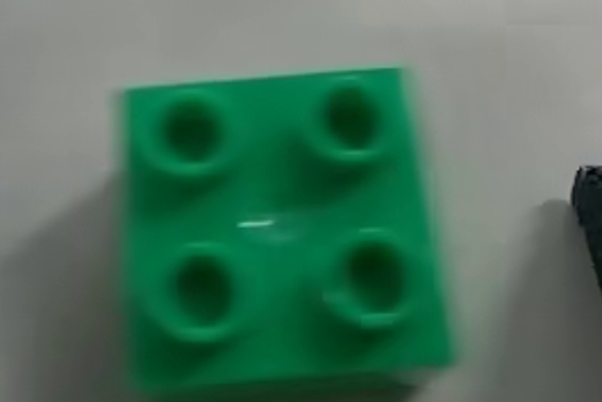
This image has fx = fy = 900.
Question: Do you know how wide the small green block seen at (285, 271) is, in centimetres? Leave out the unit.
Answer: 3

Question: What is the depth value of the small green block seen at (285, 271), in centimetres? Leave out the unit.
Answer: 9

